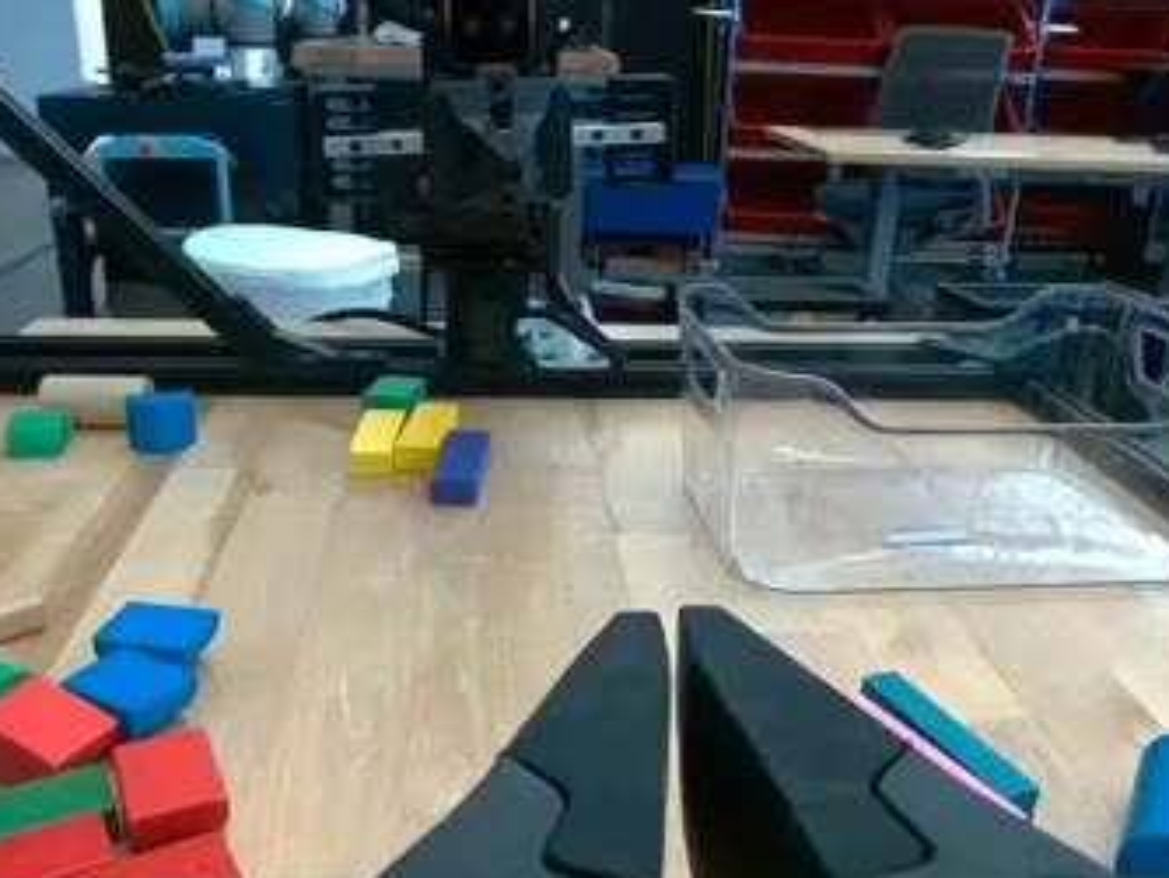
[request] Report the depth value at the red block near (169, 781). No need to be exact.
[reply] 35 centimeters
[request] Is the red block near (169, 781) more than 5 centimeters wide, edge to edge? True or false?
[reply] false
